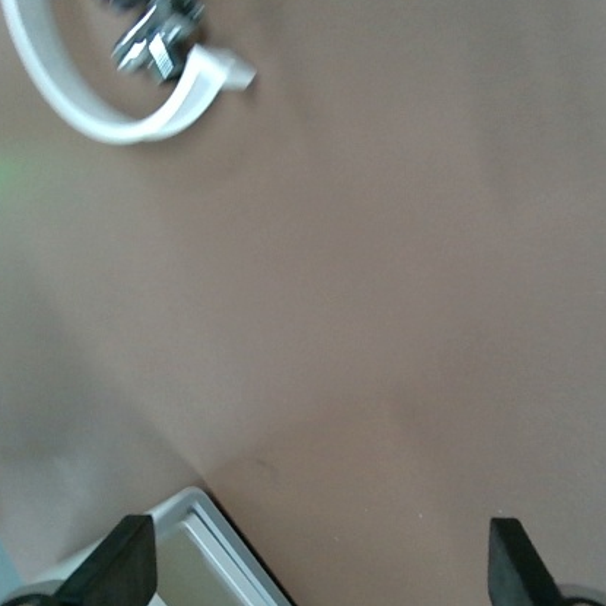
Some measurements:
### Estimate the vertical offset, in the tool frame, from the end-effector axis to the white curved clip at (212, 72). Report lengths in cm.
up by 18.9 centimetres

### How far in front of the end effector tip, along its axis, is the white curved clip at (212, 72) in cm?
approx. 15.2 centimetres

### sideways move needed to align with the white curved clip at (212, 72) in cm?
left by 6.7 centimetres

